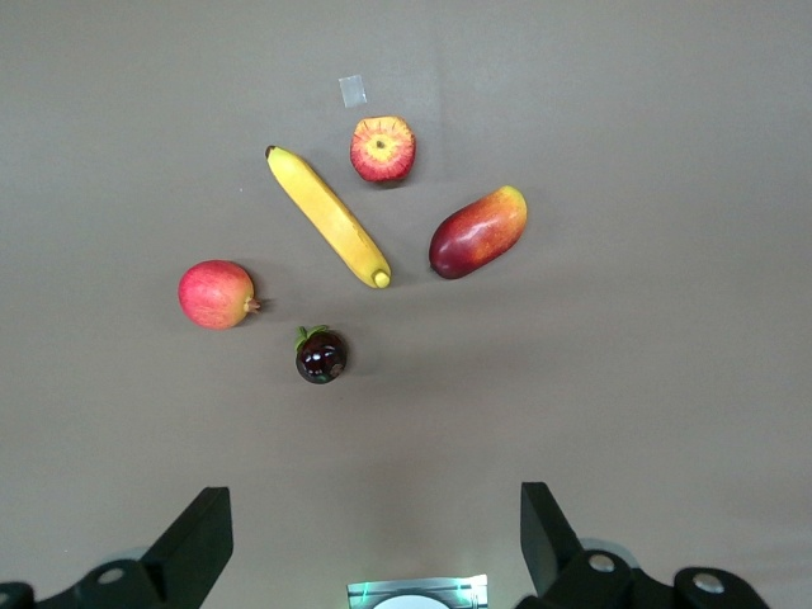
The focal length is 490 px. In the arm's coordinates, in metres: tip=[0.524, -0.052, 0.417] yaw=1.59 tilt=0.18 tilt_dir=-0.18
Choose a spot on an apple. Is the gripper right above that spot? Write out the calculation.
Apple: pixel (385, 145)
Spot straight below the gripper: (414, 267)
Offset right in the picture ≈ -0.025 m
Offset up in the picture ≈ 0.134 m
Picture right, in the arm's axes = (cos(yaw), sin(yaw)) = (cos(1.59), sin(1.59)) = (-0.019, 1.000)
Picture up, in the arm's axes = (-sin(yaw), cos(yaw)) = (-1.000, -0.019)
Move = offset right × picture right + offset up × picture up = -0.025 × (-0.019, 1.000) + 0.134 × (-1.000, -0.019) = (-0.134, -0.028) m
New position = tip + move = (0.524, -0.052) + (-0.134, -0.028) = (0.390, -0.080) m
Length of the move = √((-0.134)² + (-0.028)²) = 0.137 m
Lined up (within 0.02 m)? 0.137 ≥ 0.02, so no
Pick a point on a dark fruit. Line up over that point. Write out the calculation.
Dark fruit: pixel (320, 348)
Spot straight below the gripper: (414, 267)
Offset right in the picture ≈ -0.105 m
Offset up in the picture ≈ -0.081 m
Picture right, in the arm's axes = (cos(yaw), sin(yaw)) = (cos(1.59), sin(1.59)) = (-0.019, 1.000)
Picture up, in the arm's axes = (-sin(yaw), cos(yaw)) = (-1.000, -0.019)
Move = offset right × picture right + offset up × picture up = -0.105 × (-0.019, 1.000) + (-0.081) × (-1.000, -0.019) = (0.083, -0.103) m
New position = tip + move = (0.524, -0.052) + (0.083, -0.103) = (0.607, -0.155) m
Length of the move = √(0.083² + (-0.103)²) = 0.132 m
Lined up to begin with (within 0.02 m)? 0.132 ≥ 0.02, so no
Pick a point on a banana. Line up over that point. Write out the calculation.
Banana: pixel (297, 178)
Spot straight below the gripper: (414, 267)
Offset right in the picture ≈ -0.119 m
Offset up in the picture ≈ 0.103 m
Picture right, in the arm's axes = (cos(yaw), sin(yaw)) = (cos(1.59), sin(1.59)) = (-0.019, 1.000)
Picture up, in the arm's axes = (-sin(yaw), cos(yaw)) = (-1.000, -0.019)
Move = offset right × picture right + offset up × picture up = -0.119 × (-0.019, 1.000) + 0.103 × (-1.000, -0.019) = (-0.101, -0.121) m
New position = tip + move = (0.524, -0.052) + (-0.101, -0.121) = (0.423, -0.173) m
Length of the move = √((-0.101)² + (-0.121)²) = 0.158 m
Lined up to begin with (within 0.02 m)? 0.158 ≥ 0.02, so no
